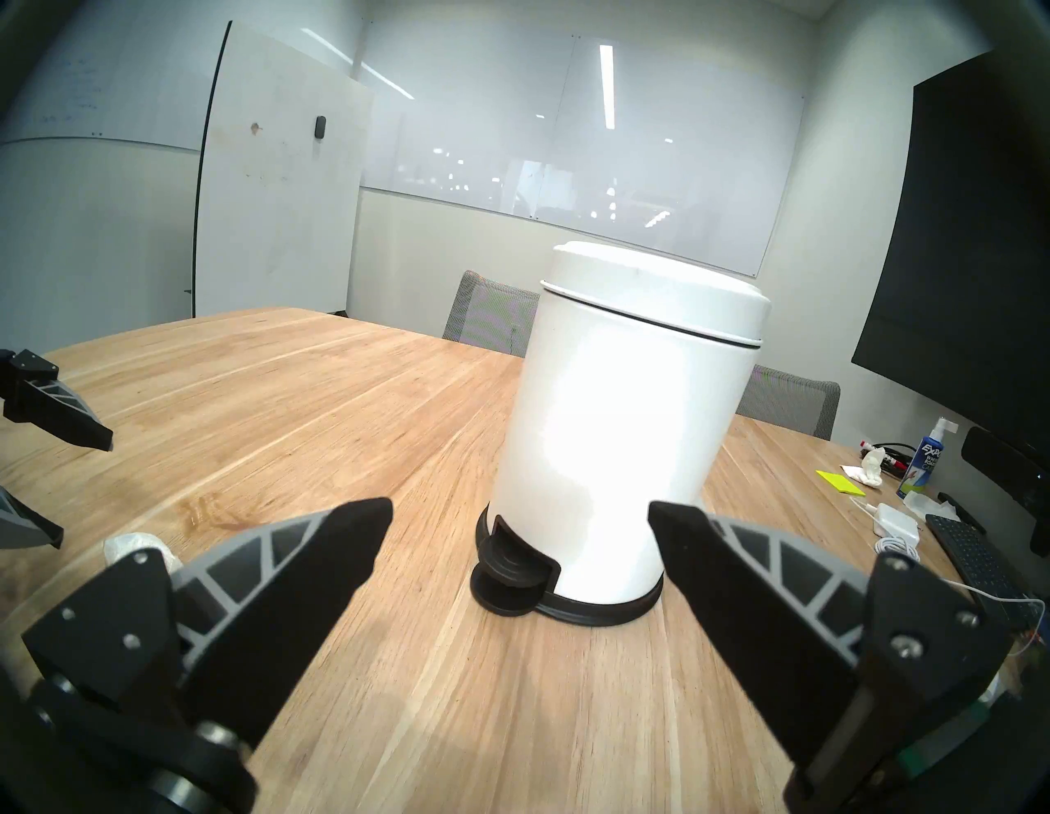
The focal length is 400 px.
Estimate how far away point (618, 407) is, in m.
0.246
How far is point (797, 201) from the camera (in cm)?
200.3
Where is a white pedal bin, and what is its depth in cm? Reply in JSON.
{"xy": [631, 433], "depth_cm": 24.9}
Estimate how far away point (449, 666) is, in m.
0.244
